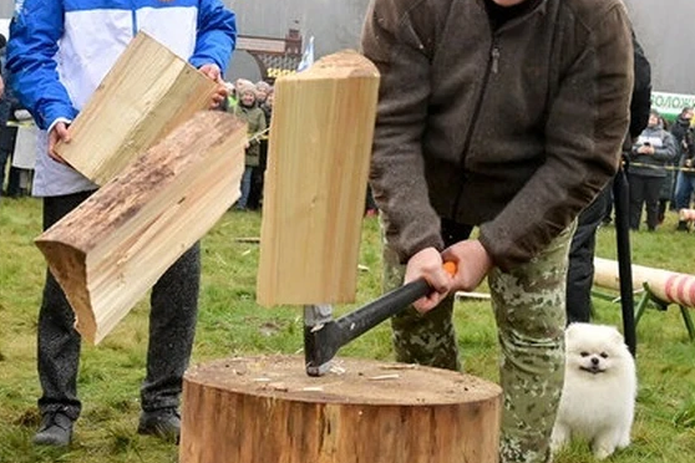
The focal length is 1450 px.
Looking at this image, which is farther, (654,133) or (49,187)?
(654,133)

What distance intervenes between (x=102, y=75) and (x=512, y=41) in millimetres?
1915

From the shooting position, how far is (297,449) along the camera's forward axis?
9.89 ft

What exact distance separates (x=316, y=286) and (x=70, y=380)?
8.20 ft

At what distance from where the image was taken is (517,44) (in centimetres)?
393

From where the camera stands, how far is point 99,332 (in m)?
3.20

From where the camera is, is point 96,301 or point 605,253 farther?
point 605,253

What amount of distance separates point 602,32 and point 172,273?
2131 millimetres

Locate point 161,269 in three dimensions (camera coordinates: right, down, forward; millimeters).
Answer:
(-444, 91, 3462)

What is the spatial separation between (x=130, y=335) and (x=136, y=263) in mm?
4857

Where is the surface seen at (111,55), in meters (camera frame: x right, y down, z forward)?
(-0.87, -0.65, 5.33)

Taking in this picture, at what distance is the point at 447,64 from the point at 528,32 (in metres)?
0.24

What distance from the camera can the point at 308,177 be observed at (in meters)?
3.19

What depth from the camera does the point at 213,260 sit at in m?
12.4

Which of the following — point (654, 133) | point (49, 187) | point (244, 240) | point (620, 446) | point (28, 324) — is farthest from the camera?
point (654, 133)

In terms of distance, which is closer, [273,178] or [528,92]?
[273,178]

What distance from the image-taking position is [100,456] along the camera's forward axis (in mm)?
5359

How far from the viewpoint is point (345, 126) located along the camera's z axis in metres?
3.22

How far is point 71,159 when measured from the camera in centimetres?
504

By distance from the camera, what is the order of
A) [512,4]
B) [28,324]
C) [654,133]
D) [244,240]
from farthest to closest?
1. [654,133]
2. [244,240]
3. [28,324]
4. [512,4]

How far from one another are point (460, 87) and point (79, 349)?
2172mm

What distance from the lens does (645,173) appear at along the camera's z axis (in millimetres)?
20018

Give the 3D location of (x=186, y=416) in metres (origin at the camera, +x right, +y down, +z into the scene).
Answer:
(-0.35, 0.41, 3.20)
